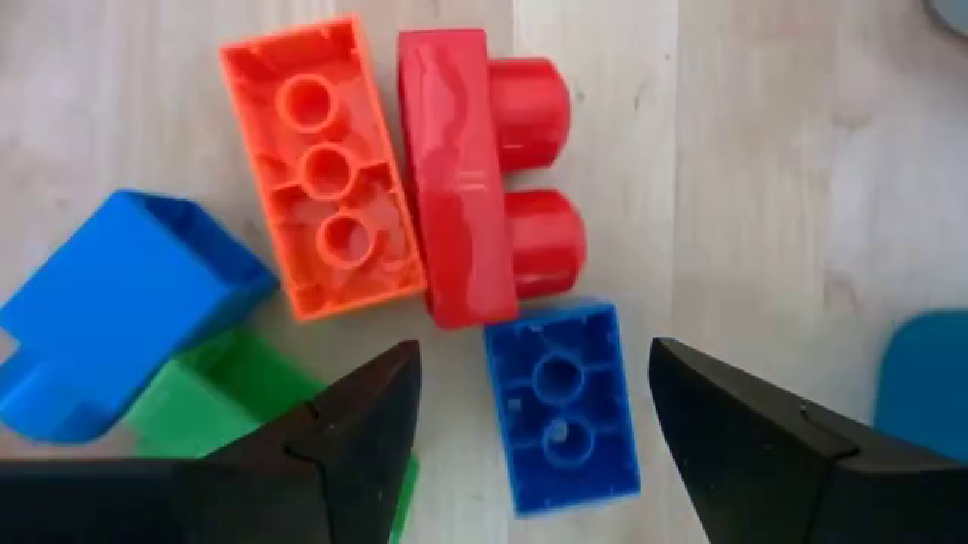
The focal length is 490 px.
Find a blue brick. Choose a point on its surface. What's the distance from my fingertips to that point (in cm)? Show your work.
Where the fingertips would meet: pixel (532, 359), depth: about 10.9 cm
Blue brick: pixel (153, 280), depth: about 10.7 cm
Forward = object depth - fingertip depth = 10.7 - 10.9 = -0.2 cm
Right of the fingertips: about -8.3 cm
Down from the fingertips: about -1.8 cm
Straight-line distance = sqrt(forward^2 + right^2 + down^2) = sqrt((-0.2)^2 + (-8.3)^2 + (-1.8)^2) = 8.5 cm
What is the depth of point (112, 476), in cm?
3.4
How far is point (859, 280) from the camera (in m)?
0.155
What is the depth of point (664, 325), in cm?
15.1
